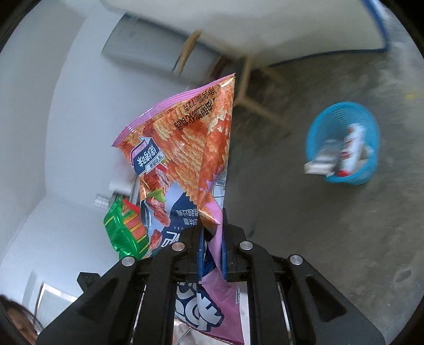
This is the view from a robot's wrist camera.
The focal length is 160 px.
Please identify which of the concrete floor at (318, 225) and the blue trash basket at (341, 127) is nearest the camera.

The blue trash basket is closer.

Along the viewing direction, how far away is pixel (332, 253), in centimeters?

The camera is 42.2 cm from pixel (332, 253).

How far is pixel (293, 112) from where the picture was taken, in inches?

Its depth is about 32.0 in.

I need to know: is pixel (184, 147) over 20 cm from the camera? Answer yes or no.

no

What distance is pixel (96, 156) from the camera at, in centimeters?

Approximately 146.1 cm.

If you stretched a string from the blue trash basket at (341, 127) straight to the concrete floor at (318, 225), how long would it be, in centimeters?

Somewhere around 38.7 cm.

